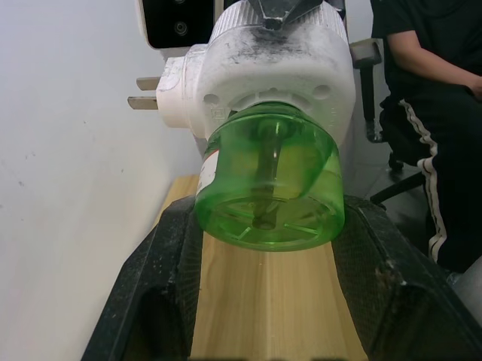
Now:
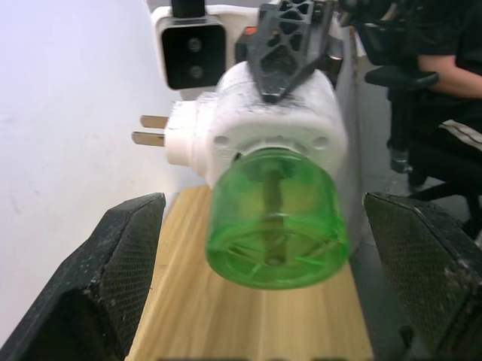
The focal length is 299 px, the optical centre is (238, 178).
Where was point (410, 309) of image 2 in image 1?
on the gripper
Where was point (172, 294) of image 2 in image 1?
hidden
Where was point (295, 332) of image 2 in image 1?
[304, 327]
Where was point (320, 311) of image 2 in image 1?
[330, 305]
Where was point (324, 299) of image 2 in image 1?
[334, 292]
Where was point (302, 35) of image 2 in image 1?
out of view
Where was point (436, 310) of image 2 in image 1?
on the gripper
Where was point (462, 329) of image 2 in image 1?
on the gripper
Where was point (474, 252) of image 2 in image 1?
on the gripper
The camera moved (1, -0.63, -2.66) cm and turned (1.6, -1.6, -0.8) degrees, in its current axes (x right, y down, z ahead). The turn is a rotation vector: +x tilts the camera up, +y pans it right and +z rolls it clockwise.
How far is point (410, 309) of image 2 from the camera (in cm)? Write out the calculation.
Match in image 1: it moves with the camera, so can't triangulate
Estimated depth ~ 7.7 cm
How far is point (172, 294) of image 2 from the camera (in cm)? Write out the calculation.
Match in image 1: hidden, so can't triangulate
Estimated depth ~ 37.2 cm
